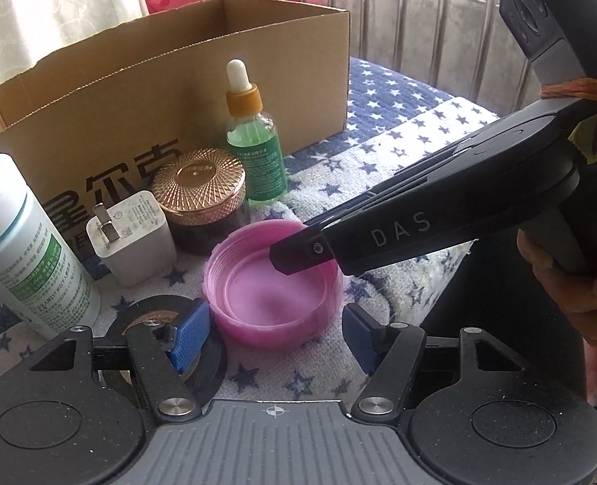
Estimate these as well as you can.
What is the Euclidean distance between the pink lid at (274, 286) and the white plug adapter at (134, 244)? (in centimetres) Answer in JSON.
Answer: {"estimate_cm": 7.6}
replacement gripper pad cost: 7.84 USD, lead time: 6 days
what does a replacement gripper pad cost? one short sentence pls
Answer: A replacement gripper pad costs 7.84 USD.
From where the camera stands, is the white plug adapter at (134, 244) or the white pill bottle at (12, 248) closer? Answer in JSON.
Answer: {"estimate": "white pill bottle"}
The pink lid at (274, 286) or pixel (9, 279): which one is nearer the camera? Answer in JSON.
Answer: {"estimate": "pixel (9, 279)"}
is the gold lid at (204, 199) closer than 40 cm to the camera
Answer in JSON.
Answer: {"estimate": true}
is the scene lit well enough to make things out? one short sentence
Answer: Yes, it's bright enough to make out the objects clearly.
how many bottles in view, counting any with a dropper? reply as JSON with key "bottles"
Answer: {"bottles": 2}
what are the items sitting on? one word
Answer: Cloth
